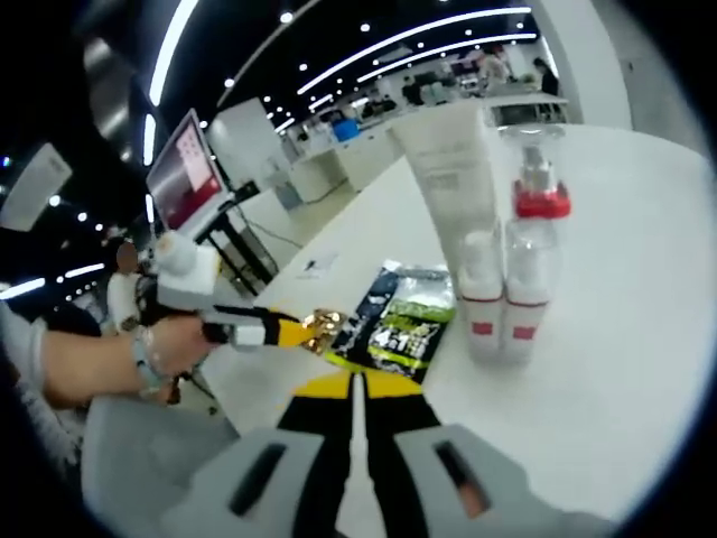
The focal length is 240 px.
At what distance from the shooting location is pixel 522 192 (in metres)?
0.106

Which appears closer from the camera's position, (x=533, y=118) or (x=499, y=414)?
(x=499, y=414)

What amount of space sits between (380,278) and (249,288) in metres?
1.606

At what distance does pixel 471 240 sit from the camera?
0.387ft

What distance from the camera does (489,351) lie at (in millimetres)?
156

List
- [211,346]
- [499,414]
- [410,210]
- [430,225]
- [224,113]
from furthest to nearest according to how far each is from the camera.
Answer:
[224,113] > [410,210] > [430,225] > [211,346] > [499,414]

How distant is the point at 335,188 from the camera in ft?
12.254

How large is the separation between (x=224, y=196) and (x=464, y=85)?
4.363m

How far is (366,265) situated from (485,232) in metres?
0.249

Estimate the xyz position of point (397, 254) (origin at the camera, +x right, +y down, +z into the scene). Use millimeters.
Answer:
(55, -19, 343)

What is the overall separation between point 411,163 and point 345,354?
0.196m

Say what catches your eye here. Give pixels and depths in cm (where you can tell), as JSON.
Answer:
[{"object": "white bottle", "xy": [482, 297], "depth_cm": 12.6}, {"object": "tall white tube", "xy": [448, 168], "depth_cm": 12.4}, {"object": "clear pump bottle", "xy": [527, 269]}]

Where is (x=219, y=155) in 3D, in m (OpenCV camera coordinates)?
(-2.632, -2.104, 3.455)

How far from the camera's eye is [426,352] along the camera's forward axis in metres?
0.201

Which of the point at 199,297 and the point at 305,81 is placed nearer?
the point at 199,297

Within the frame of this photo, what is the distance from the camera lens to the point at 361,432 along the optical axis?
16.5cm

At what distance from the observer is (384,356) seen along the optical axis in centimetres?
21.7

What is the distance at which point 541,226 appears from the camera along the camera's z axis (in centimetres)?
9.7
